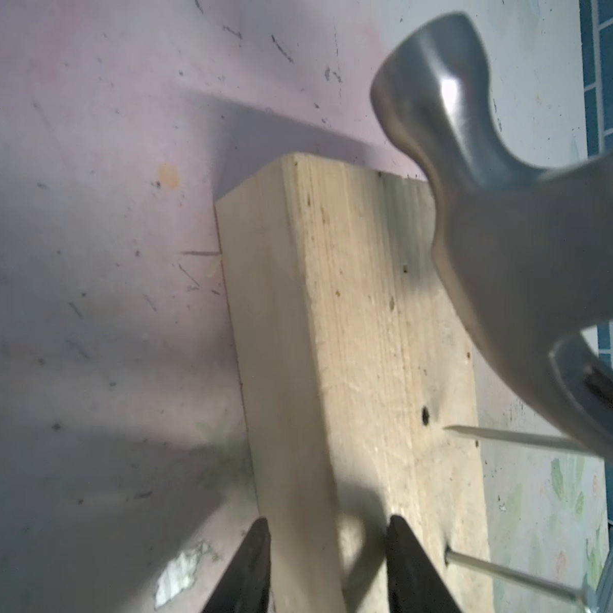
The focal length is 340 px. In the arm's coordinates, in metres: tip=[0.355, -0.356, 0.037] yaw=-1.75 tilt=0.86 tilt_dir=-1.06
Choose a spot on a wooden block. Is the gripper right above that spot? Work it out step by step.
Wooden block: pixel (353, 343)
Going straight down, the gripper lands at: (326, 523)
Error right in the picture ≈ 0.002 m
Error up in the picture ≈ 0.047 m
Picture right, in the arm's axes = (cos(yaw), sin(yaw)) = (cos(-1.75), sin(-1.75)) = (-0.178, -0.984)
Picture up, in the arm's axes = (-sin(yaw), cos(yaw)) = (0.984, -0.178)
Move = error right × picture right + error up × picture up = 0.002 × (-0.178, -0.984) + 0.047 × (0.984, -0.178) = (0.046, -0.010) m
Goal = tip + move = (0.355, -0.356) + (0.046, -0.010) = (0.401, -0.366) m
Length of the move = √(0.046² + (-0.010)²) = 0.047 m
Lined up (within 0.02 m)? 0.047 ≥ 0.02, so no
